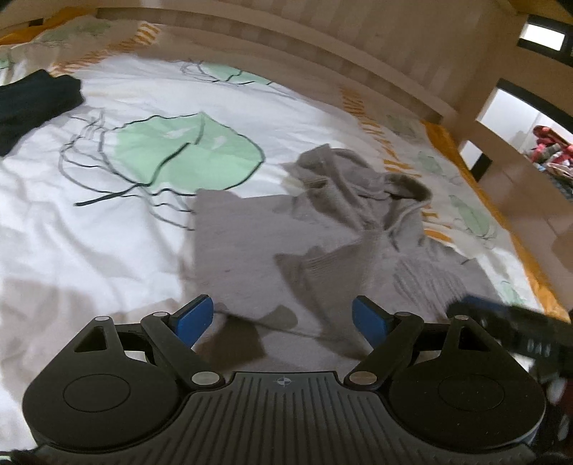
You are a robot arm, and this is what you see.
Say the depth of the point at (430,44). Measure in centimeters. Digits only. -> 78.8
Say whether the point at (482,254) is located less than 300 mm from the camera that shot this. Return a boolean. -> false
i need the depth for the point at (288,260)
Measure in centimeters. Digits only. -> 22.1
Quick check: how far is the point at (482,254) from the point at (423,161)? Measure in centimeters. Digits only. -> 38.4
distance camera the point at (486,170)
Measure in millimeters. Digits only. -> 817
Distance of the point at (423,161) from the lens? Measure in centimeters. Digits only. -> 70.2
